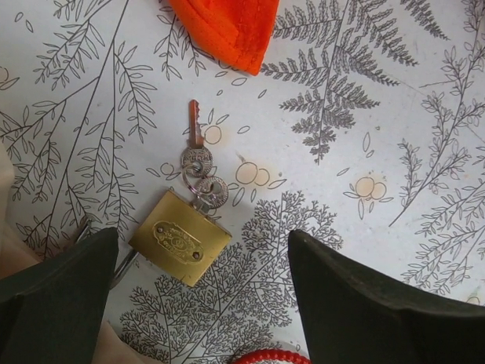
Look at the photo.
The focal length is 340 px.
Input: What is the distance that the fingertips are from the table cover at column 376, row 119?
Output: The gap is 9.9 centimetres.
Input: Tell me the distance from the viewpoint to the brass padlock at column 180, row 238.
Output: Somewhere near 15.1 centimetres.
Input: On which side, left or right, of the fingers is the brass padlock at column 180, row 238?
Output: Left, no doubt.
